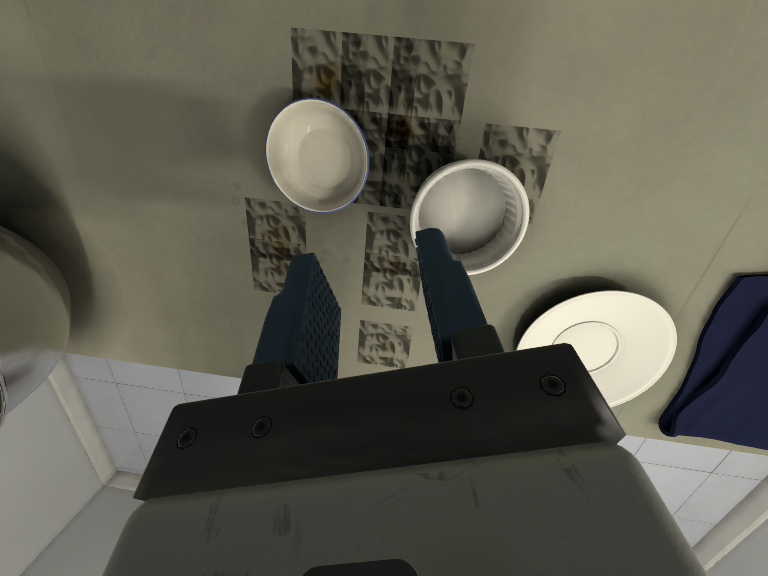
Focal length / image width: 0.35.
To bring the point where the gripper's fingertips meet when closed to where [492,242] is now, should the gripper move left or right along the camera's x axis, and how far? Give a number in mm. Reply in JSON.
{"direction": "right", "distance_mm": 102}

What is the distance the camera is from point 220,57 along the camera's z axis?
0.239 meters

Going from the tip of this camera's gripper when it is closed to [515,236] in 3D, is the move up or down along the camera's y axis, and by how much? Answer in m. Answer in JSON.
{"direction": "up", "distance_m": 0.035}

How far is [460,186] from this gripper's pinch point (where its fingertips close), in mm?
164

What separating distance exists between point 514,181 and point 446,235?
0.249 ft

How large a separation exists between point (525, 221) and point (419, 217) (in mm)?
89

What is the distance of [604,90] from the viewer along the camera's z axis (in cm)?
22.4

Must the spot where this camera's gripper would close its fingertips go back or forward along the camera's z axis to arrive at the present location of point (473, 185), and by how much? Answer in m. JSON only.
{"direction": "forward", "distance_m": 0.123}

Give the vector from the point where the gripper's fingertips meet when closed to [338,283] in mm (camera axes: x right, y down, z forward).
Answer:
(-44, 1, 184)

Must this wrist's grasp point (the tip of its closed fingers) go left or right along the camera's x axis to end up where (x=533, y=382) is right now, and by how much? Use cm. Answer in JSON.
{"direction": "right", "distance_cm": 3.4}

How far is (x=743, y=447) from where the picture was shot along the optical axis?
35.5cm

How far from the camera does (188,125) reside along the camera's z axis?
0.263 meters

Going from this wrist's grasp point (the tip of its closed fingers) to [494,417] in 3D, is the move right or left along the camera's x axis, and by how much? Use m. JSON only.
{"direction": "right", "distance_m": 0.025}

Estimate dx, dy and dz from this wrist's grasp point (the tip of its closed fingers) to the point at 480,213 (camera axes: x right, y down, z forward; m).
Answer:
(0.090, -0.060, 0.132)

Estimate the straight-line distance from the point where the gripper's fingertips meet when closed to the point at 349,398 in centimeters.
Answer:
7.3

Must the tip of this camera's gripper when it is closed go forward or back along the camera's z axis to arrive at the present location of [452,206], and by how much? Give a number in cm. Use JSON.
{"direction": "forward", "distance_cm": 13.2}

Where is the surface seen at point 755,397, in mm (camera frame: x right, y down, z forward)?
(393, 116, 313)

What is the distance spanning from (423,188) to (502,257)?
8.4cm

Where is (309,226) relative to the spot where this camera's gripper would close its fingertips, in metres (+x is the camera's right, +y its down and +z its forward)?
(-0.069, -0.055, 0.160)

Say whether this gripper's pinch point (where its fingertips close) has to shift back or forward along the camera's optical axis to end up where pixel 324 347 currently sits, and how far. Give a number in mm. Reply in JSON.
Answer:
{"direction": "back", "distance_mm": 21}
